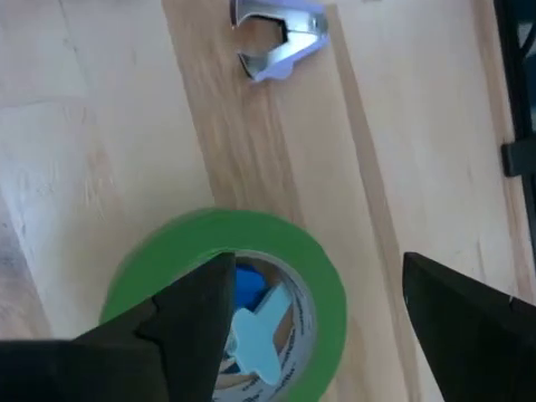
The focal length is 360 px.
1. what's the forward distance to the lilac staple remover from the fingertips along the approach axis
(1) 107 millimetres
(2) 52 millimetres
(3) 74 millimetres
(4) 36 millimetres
1
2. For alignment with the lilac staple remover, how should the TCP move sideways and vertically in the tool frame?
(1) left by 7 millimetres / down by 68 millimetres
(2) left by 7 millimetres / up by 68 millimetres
2
